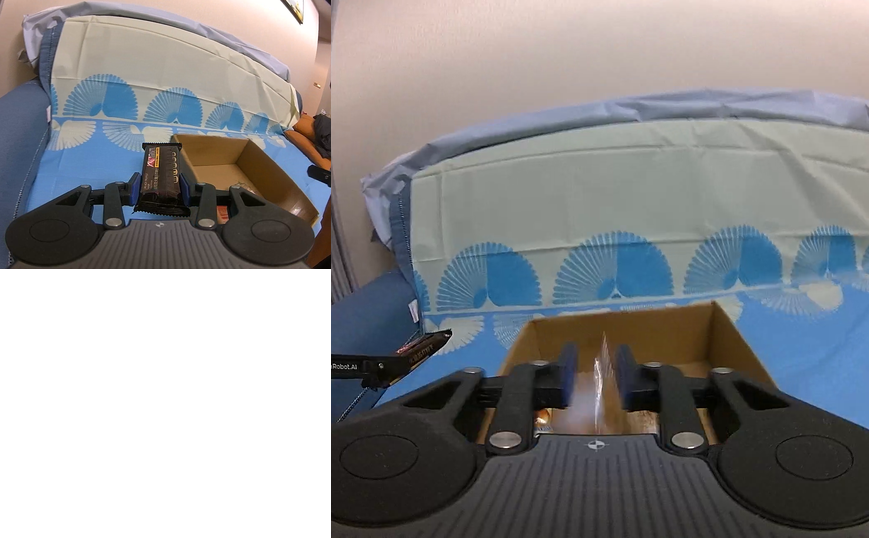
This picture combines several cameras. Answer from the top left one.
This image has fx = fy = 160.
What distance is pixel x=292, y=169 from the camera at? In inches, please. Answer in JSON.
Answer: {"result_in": 24.0}
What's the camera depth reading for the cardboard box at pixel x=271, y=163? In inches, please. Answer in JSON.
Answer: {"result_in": 14.8}
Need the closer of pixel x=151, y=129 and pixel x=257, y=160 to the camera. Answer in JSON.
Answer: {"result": "pixel x=257, y=160"}
